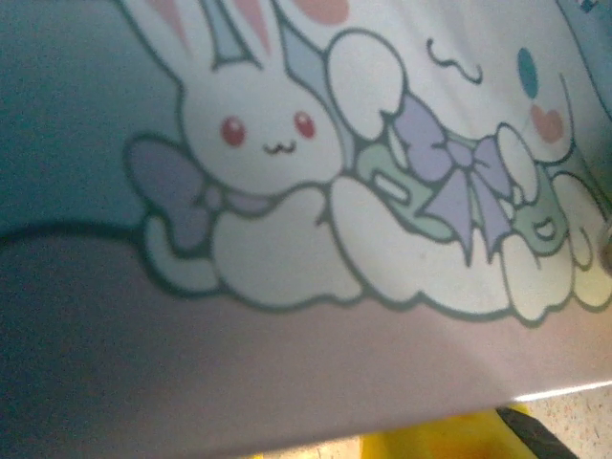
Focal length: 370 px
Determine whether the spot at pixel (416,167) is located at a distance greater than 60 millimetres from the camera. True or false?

False.

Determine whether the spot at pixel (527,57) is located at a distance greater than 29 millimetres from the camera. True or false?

True.

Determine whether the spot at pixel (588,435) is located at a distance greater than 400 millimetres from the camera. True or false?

False.

